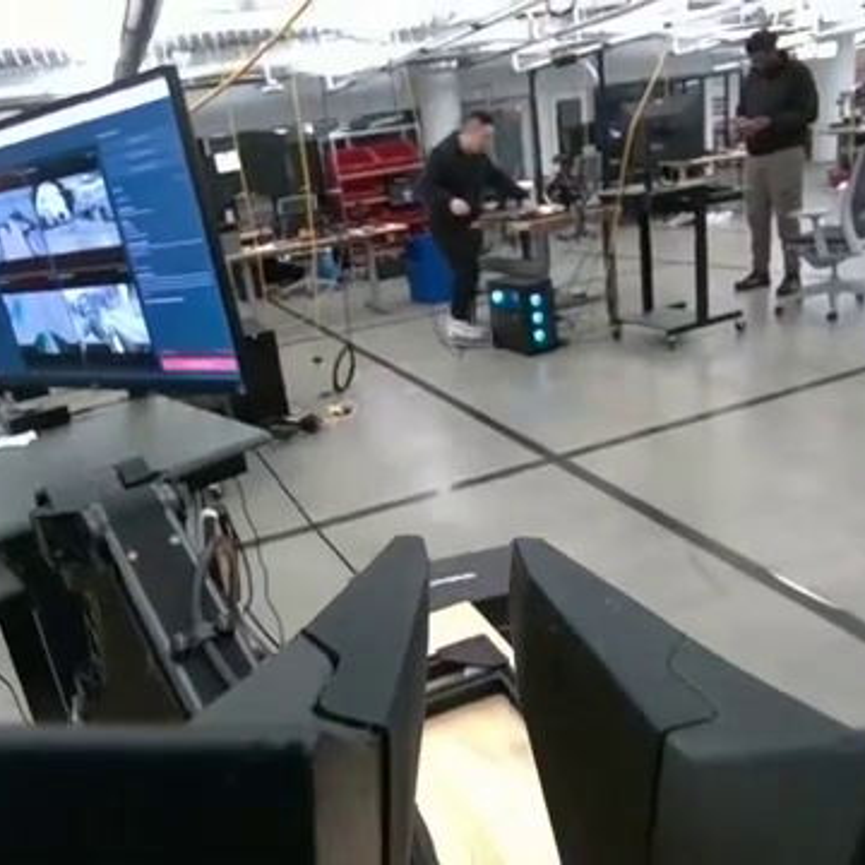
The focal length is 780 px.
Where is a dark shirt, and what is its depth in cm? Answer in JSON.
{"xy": [782, 97], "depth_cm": 487.0}
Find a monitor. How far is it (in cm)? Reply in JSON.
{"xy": [61, 193], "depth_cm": 112.0}
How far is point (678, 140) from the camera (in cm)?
486.7
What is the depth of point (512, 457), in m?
3.691
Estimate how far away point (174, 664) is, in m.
0.376
